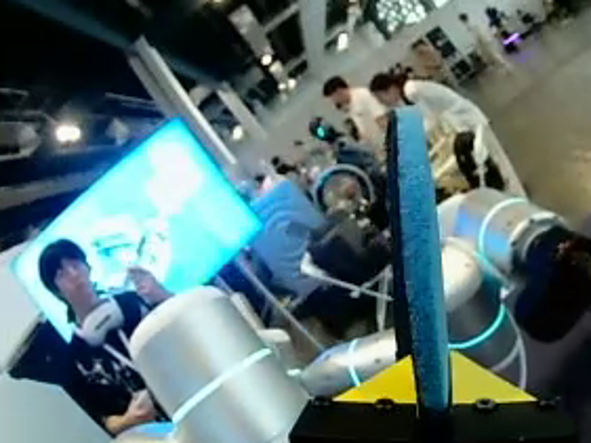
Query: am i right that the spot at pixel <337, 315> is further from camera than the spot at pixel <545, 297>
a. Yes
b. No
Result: a.
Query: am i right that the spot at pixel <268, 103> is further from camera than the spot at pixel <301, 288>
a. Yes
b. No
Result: a.
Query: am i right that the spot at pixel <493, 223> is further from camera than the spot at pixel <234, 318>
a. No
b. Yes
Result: b.
